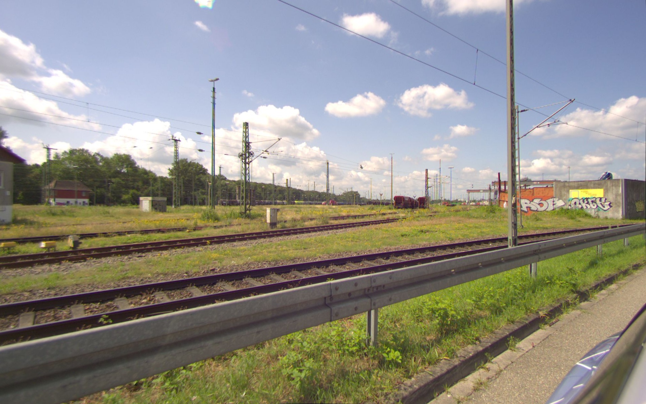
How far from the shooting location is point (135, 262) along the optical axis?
31.1 feet

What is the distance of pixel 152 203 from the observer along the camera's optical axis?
167 ft

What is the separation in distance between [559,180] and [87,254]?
44.5 m

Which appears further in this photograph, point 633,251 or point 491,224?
point 491,224

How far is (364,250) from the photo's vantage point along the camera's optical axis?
37.9 feet

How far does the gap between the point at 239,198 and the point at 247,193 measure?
1.29m

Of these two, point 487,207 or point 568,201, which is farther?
point 487,207

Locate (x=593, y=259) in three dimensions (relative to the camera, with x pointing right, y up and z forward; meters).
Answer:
(5.81, -1.25, 7.07)

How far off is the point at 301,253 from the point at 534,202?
40148 mm

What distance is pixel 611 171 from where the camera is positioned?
171 feet

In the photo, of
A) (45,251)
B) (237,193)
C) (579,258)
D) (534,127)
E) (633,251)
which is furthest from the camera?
(237,193)

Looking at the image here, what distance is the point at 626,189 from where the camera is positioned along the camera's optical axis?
33.2 metres

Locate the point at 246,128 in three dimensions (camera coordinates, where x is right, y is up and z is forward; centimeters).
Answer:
(-690, 634, 3179)

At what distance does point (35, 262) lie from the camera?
924cm

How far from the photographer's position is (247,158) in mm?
31774

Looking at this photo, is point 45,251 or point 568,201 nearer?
point 45,251

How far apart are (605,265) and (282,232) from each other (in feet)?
50.7

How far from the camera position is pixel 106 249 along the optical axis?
12081 mm

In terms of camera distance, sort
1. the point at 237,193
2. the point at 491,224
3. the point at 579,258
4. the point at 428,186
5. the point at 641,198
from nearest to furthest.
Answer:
1. the point at 579,258
2. the point at 491,224
3. the point at 237,193
4. the point at 641,198
5. the point at 428,186

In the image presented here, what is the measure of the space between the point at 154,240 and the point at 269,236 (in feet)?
17.4

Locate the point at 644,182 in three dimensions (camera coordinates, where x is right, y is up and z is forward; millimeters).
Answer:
(34349, 1525, 35204)

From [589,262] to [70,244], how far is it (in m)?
15.9

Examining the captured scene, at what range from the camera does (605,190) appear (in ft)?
113
